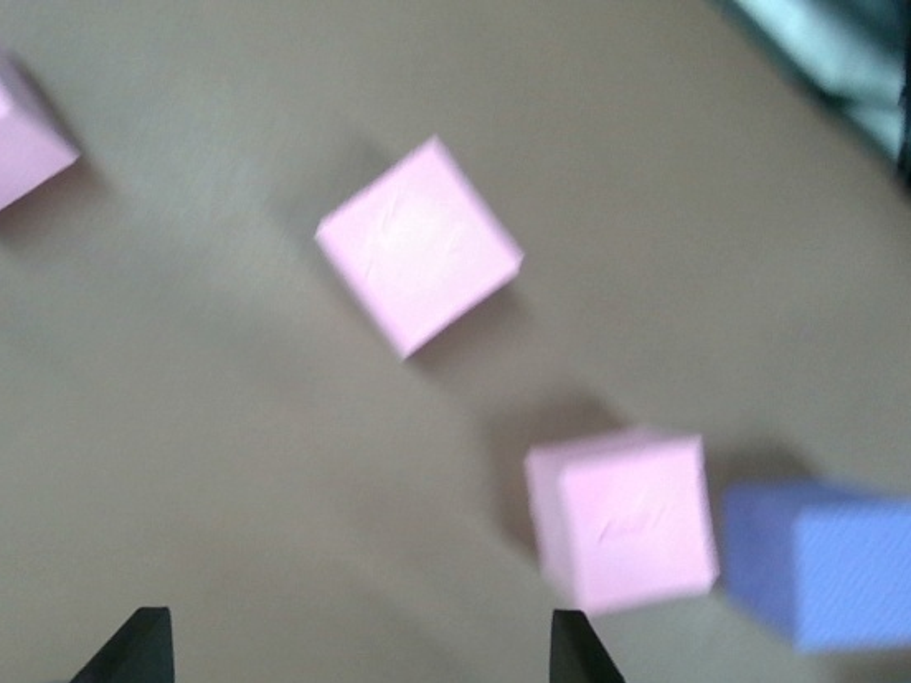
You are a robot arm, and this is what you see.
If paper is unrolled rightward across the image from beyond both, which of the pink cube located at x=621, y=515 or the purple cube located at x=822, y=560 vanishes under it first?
the pink cube

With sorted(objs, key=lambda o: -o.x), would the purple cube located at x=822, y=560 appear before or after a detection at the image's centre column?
before

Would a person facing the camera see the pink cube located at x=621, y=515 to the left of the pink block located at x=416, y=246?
yes

